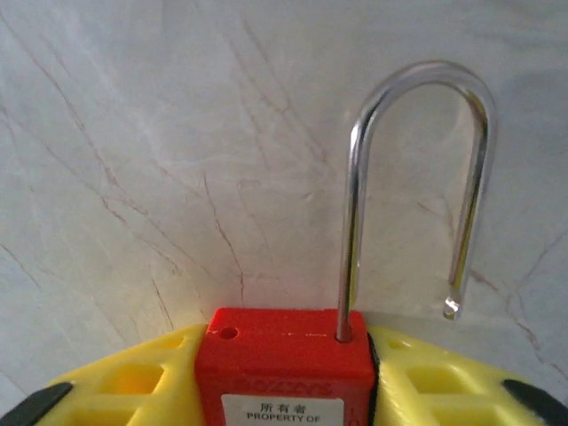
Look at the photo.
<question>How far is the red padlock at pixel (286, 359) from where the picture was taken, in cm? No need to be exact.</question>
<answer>Roughly 7cm from the viewpoint.</answer>
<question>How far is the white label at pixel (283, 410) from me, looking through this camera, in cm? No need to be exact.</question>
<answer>I'd estimate 7cm.</answer>
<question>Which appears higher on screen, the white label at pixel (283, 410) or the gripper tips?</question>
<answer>In the photo, the gripper tips appear higher than the white label at pixel (283, 410).</answer>
